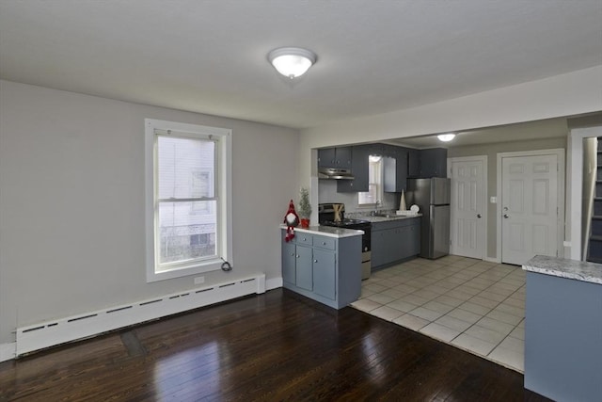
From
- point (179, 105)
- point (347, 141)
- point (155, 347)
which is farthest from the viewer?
point (347, 141)

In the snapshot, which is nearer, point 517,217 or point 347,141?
point 347,141

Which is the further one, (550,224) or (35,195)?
(550,224)

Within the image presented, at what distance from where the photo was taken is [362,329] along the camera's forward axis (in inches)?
127

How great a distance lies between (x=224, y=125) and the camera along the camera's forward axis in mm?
4008

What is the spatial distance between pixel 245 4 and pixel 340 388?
255 cm

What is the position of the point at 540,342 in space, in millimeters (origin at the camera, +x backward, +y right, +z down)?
(-2207, 1719, 1013)

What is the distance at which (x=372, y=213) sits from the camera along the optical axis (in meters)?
6.12

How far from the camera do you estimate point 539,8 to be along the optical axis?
155 centimetres

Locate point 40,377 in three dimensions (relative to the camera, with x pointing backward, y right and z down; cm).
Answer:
(-244, -206, 139)

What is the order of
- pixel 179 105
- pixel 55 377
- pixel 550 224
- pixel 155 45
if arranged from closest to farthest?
pixel 155 45, pixel 55 377, pixel 179 105, pixel 550 224

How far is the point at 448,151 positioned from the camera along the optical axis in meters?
6.56

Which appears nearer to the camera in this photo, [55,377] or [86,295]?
[55,377]

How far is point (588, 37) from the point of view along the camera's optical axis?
1824mm

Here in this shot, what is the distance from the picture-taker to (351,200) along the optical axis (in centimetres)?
580

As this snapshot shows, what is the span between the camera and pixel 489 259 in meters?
6.01

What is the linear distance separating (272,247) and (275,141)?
1.56 m

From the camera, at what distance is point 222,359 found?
2672 mm

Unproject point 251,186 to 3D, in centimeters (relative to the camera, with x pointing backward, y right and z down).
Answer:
(-430, -69, -20)

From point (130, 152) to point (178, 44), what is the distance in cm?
182

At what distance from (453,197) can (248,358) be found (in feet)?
18.2

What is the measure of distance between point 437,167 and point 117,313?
599cm

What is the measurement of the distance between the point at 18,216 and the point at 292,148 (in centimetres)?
324
